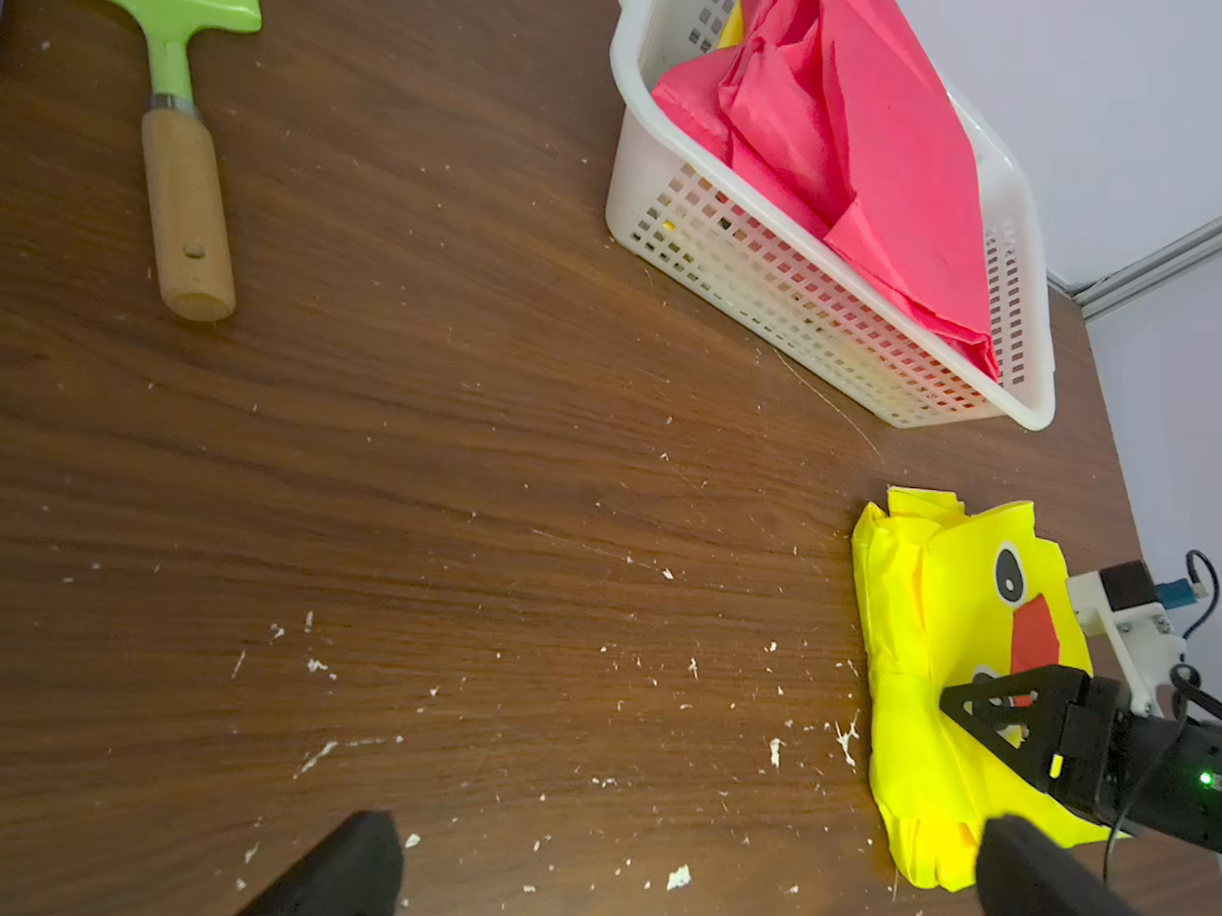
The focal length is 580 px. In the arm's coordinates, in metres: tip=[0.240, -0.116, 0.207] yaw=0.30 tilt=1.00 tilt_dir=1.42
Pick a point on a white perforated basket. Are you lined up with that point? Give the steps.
White perforated basket: at (687, 215)
Spot straight below the gripper: (435, 773)
Error right in the picture ≈ 0.080 m
Error up in the picture ≈ 0.267 m
Picture right, in the arm's axes = (cos(yaw), sin(yaw)) = (cos(0.30), sin(0.30)) = (0.955, 0.296)
Picture up, in the arm's axes = (-sin(yaw), cos(yaw)) = (-0.296, 0.955)
Move = error right × picture right + error up × picture up = 0.080 × (0.955, 0.296) + 0.267 × (-0.296, 0.955) = (-0.003, 0.279) m
New position = tip + move = (0.240, -0.116) + (-0.003, 0.279) = (0.237, 0.163) m
Distance to move = √((-0.003)² + 0.279²) = 0.279 m
Lined up (within 0.02 m)? 0.279 ≥ 0.02, so no
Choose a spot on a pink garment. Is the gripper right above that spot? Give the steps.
Pink garment: at (821, 107)
Spot straight below the gripper: (435, 773)
Error right in the picture ≈ 0.135 m
Error up in the picture ≈ 0.328 m
Picture right, in the arm's axes = (cos(yaw), sin(yaw)) = (cos(0.30), sin(0.30)) = (0.955, 0.296)
Picture up, in the arm's axes = (-sin(yaw), cos(yaw)) = (-0.296, 0.955)
Move = error right × picture right + error up × picture up = 0.135 × (0.955, 0.296) + 0.328 × (-0.296, 0.955) = (0.032, 0.353) m
New position = tip + move = (0.240, -0.116) + (0.032, 0.353) = (0.272, 0.237) m
Distance to move = √(0.032² + 0.353²) = 0.354 m
Lined up (within 0.02 m)? 0.354 ≥ 0.02, so no
